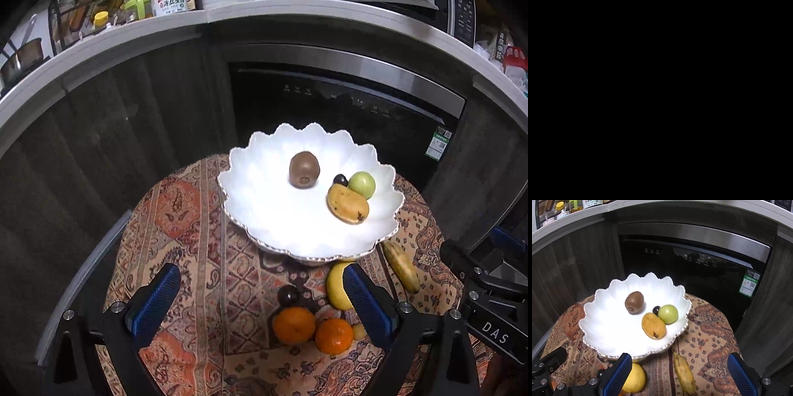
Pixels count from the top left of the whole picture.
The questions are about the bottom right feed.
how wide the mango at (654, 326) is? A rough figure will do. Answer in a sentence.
Side to side, the width of the mango at (654, 326) is about 49 millimeters.
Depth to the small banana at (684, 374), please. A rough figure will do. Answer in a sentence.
The camera is separated from the small banana at (684, 374) by 234 millimeters.
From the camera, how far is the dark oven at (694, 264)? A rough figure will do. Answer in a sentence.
The camera is separated from the dark oven at (694, 264) by 407 millimeters.
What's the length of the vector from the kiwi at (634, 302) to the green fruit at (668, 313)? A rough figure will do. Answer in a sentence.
As the crow flies, the kiwi at (634, 302) to the green fruit at (668, 313) is 98 millimeters.
